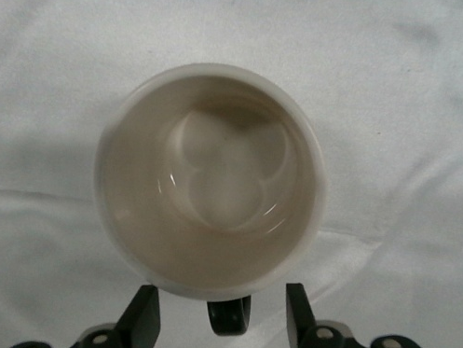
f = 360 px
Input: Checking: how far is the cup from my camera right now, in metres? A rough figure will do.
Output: 0.21 m
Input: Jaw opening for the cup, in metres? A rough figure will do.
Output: 0.12 m
